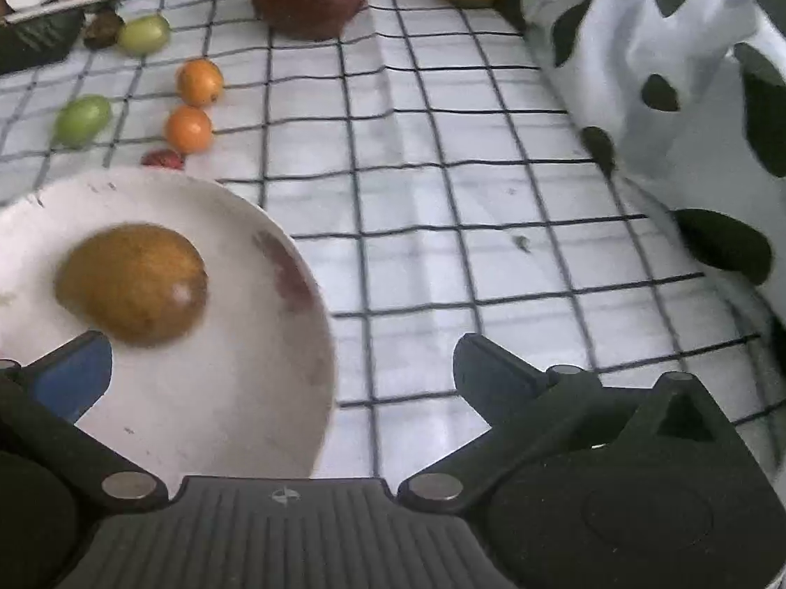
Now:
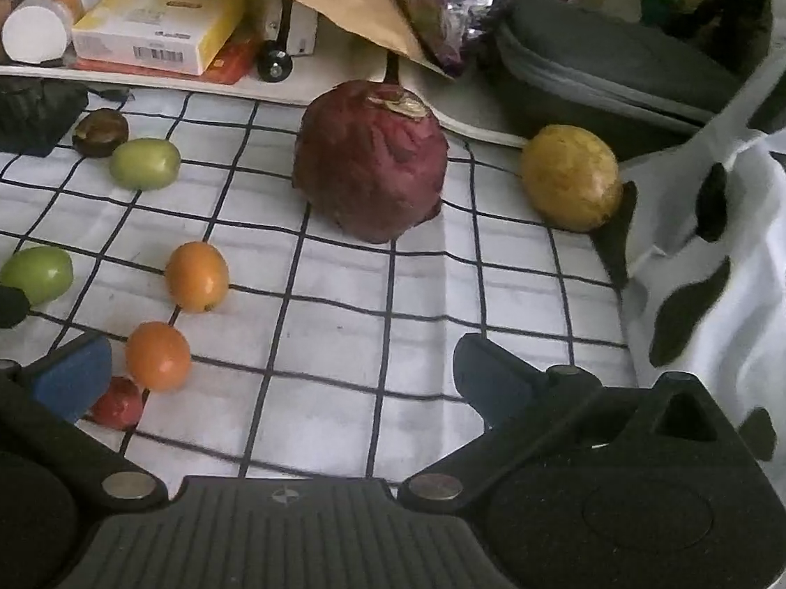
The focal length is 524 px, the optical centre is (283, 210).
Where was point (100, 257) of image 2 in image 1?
[127, 99]
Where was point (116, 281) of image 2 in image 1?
[143, 109]
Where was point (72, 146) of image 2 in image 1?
[84, 47]
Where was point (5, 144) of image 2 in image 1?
[29, 63]
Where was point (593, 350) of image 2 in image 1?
[511, 72]
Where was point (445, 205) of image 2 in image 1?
[372, 7]
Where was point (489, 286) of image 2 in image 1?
[418, 47]
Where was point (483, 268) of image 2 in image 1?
[410, 38]
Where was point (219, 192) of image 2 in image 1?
[203, 40]
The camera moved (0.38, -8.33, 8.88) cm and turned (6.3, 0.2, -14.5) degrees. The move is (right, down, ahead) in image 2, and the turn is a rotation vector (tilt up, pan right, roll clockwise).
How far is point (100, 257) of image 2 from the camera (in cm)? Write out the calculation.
Match in image 1: (127, 99)
Lens distortion: too large to triangulate
Depth ≈ 24.7 cm
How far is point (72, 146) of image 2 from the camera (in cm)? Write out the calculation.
Match in image 1: (84, 47)
Lens distortion: too large to triangulate
Depth ≈ 30.8 cm
